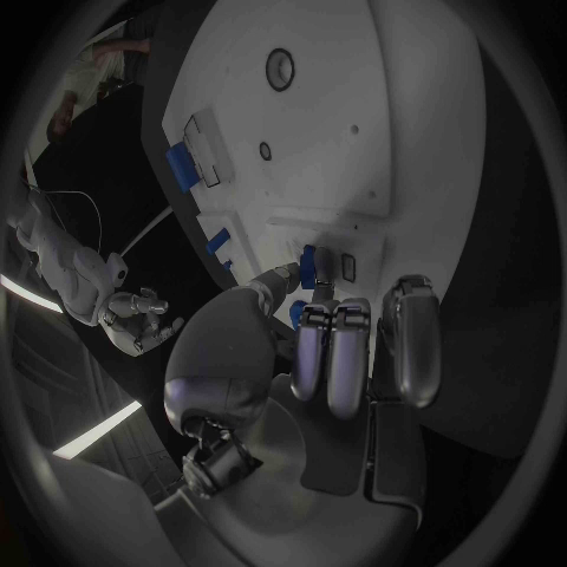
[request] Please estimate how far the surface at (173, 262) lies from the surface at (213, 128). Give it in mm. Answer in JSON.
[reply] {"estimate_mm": 1334}
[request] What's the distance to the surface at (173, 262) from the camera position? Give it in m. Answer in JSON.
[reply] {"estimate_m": 1.138}
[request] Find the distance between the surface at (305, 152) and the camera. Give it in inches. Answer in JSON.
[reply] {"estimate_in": 3.4}
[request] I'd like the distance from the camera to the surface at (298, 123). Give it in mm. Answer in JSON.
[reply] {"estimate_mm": 78}
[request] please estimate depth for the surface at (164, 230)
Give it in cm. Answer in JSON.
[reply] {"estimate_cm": 109.8}
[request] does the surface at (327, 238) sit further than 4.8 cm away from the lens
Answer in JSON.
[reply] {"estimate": true}
